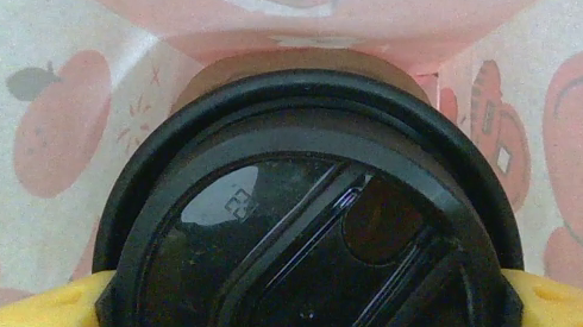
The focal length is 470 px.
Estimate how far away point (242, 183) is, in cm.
8.1
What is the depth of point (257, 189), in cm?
8.1
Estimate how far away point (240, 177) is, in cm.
8.1
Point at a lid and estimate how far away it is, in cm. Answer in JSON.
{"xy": [299, 241], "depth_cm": 8.1}
